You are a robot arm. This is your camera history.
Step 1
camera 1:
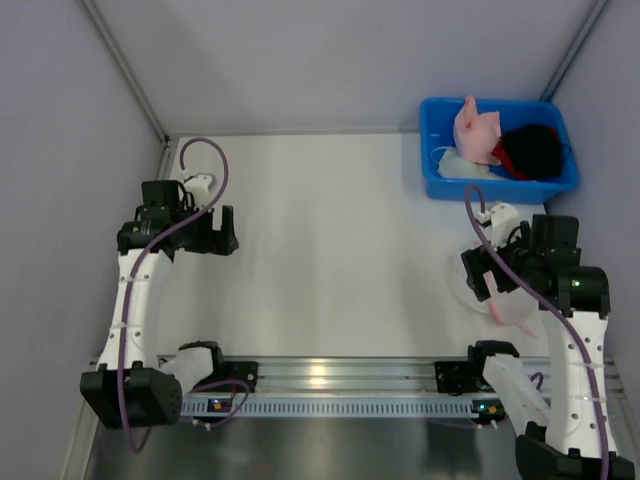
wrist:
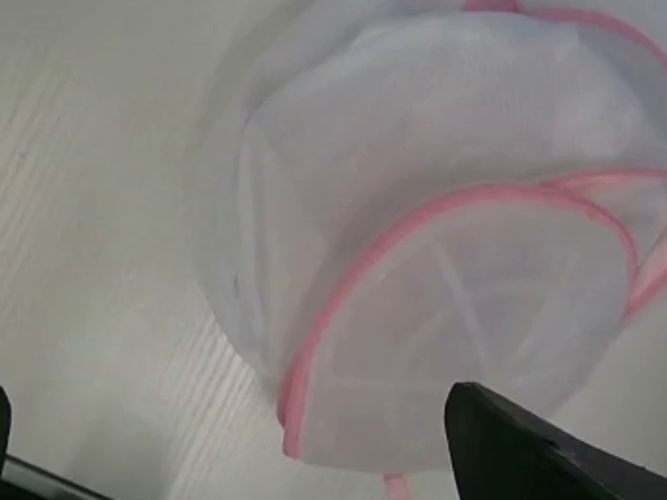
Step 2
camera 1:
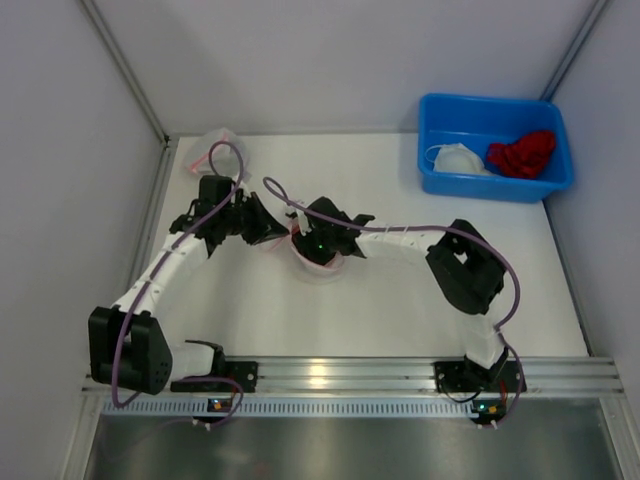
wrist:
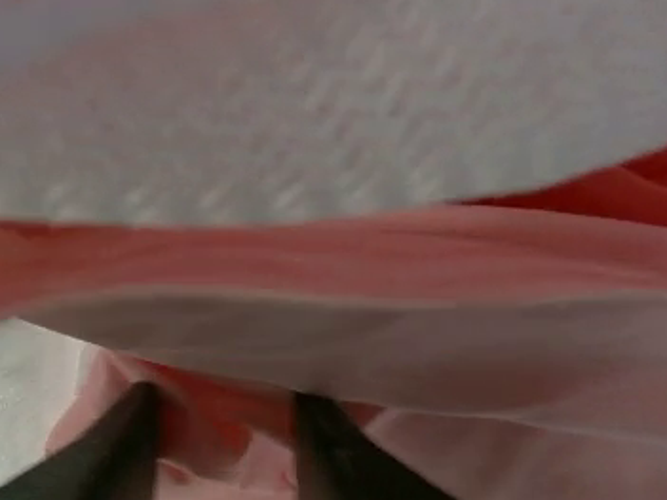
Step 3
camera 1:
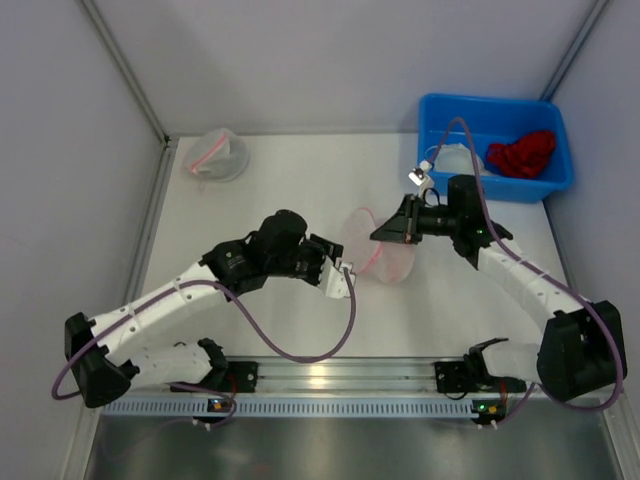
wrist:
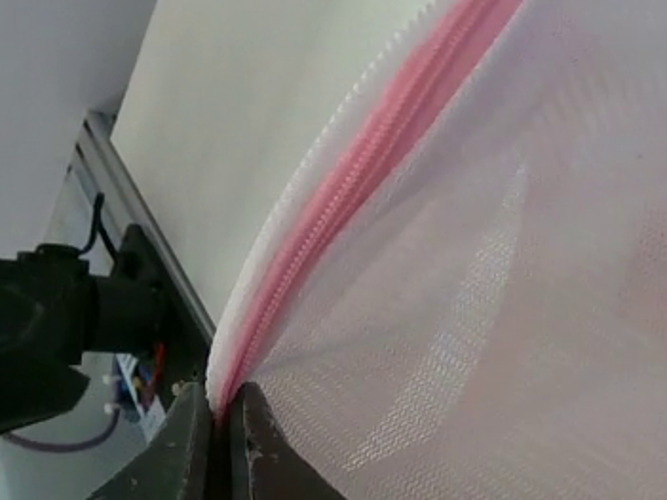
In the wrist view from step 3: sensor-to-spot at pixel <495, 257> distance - 19.4 cm
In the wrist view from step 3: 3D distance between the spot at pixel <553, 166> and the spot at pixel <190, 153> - 44.3 cm
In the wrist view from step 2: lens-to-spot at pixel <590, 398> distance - 13.3 cm
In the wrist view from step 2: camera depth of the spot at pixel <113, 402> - 13.3 cm
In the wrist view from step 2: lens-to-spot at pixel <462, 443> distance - 14.1 cm
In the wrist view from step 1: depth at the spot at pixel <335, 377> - 29.4 cm
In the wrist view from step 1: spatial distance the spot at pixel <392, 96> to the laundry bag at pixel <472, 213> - 6.0 cm
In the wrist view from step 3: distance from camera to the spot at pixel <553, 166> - 20.3 cm
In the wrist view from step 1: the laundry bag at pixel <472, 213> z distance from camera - 30.4 cm
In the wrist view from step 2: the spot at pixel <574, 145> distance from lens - 14.2 cm
